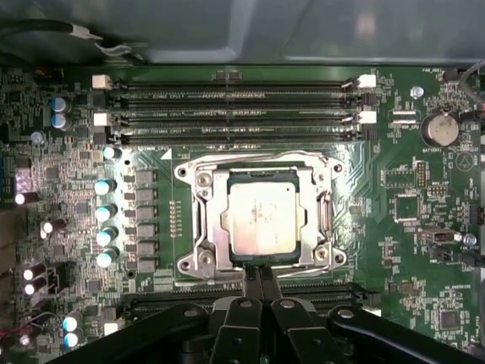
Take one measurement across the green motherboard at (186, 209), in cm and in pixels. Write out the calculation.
Actual size ≈ 28.2 cm
Opposite edges: (28, 215), (479, 200)
Apparent size = √((479 - 28)² + (215 - 200)²) = 451 px
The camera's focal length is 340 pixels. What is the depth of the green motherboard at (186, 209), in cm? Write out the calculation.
Depth = focal length × actual size / apparent size = 340 × 28.2 / 451 = 21.3 cm
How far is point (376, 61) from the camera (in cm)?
20.2
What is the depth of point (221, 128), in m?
0.202
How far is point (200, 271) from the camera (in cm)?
20.2
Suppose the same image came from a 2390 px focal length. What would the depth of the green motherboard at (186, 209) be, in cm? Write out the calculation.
Depth = focal length × actual size / apparent size = 2390 × 28.2 / 451 = 149.4 cm
